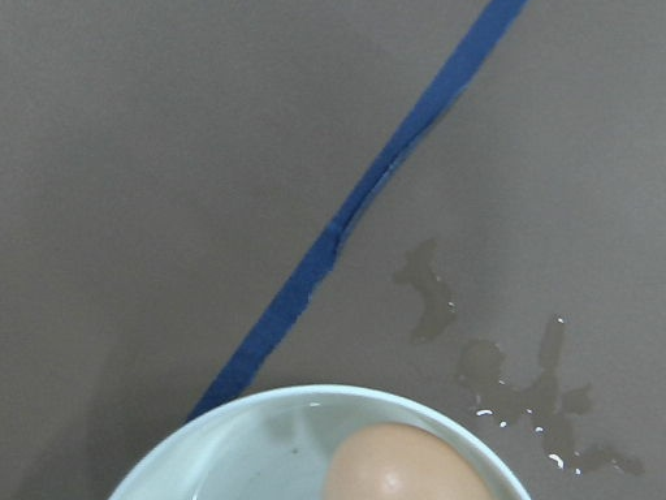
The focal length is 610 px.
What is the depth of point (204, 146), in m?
0.195
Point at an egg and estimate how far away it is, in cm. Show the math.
Location: (398, 486)
Edges: (325, 482), (483, 482)
Span in the image = 483 - 325 = 158 px
Actual span ≈ 4.0 cm
Depth = focal length · actual span / span in the image = 610 · 4.0 / 158 = 15.4 cm
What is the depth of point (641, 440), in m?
0.201
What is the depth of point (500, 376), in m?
0.199
